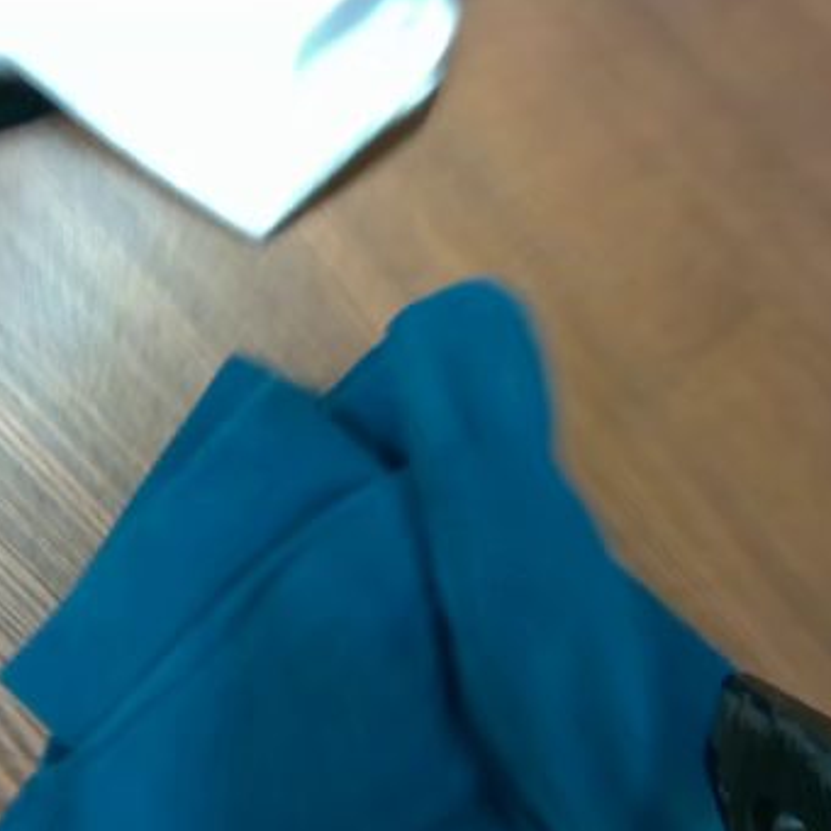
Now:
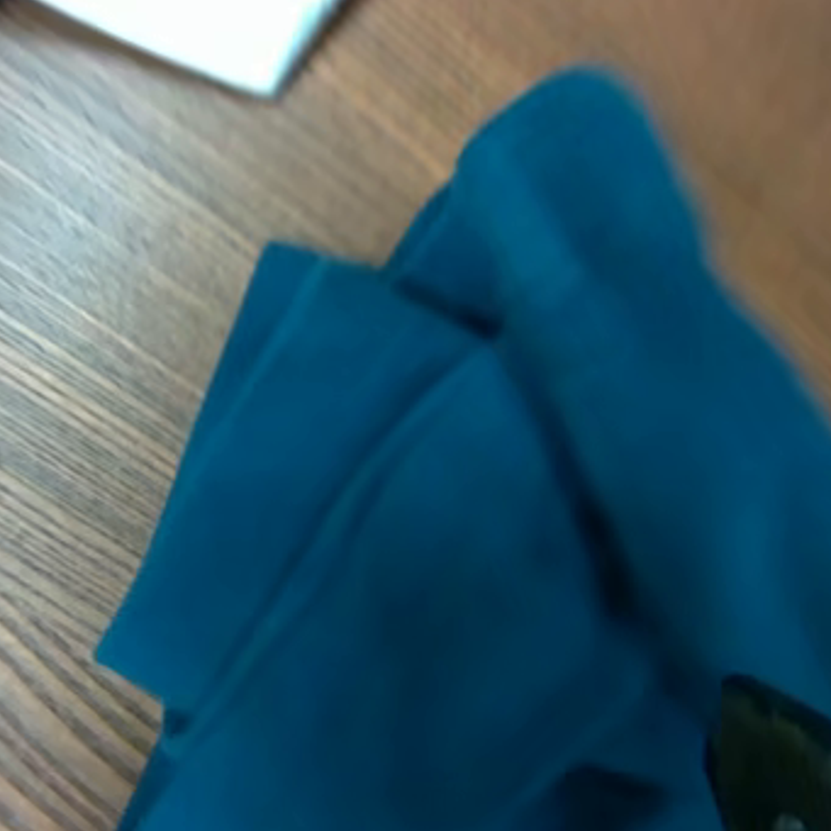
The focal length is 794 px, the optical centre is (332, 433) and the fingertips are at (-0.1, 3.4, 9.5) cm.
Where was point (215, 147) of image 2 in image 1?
[206, 270]
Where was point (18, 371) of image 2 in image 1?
out of view
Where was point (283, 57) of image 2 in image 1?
[276, 214]
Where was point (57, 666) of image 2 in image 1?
out of view
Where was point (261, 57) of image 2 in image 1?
[261, 209]
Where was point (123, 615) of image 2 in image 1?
[30, 648]
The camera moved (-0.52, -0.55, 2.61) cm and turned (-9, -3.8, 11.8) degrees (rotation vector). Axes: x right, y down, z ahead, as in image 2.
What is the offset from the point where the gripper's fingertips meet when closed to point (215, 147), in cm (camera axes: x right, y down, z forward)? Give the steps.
In image 1: (206, 270)
Lens distortion: small
Corrected for the turn = (206, 270) rotated by (9, 3.8, -11.8) degrees = (210, 163)
Shift in y = 163 − 147 = 16 px
Pixels from centre = 163 − 433 = -270 px
Depth = (focal length × move down − pixels from centre × move ahead) ÷ shift = (794 × (-0.55) − (-270) × 2.61) ÷ 16 = (-436.7 − (-704.7)) ÷ 16 = 268 ÷ 16 = 16.8 cm
Right of the camera = (x − centre x) × depth ÷ focal length = (215 − 332) × 16.8 ÷ 794 = -2.5 cm
Down from the camera = (y − centre y) × depth ÷ focal length = (147 − 433) × 16.8 ÷ 794 = -6.1 cm
From the fingertips = (right, down, depth) − fingertips = (-2.5, -6.1, 16.8) − (-0.1, 3.4, 9.5) = (-2.4, -9.5, 7.3) cm
Would the fingertips close on that exact spot? no
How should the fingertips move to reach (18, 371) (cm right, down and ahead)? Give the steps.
In image 1: out of view, so can't triangulate
Depth ≈ 16.3 cm
Right of the camera = (x − centre x) × depth ÷ focal length = (18 − 332) × 16.3 ÷ 794 = -6.4 cm
Down from the camera = (y − centre y) × depth ÷ focal length = (371 − 433) × 16.3 ÷ 794 = -1.3 cm
From the fingertips = (right, down, depth) − fingertips = (-6.4, -1.3, 16.3) − (-0.1, 3.4, 9.5) = (-6.3, -4.7, 6.8) cm
Would the fingertips close on that exact spot? no
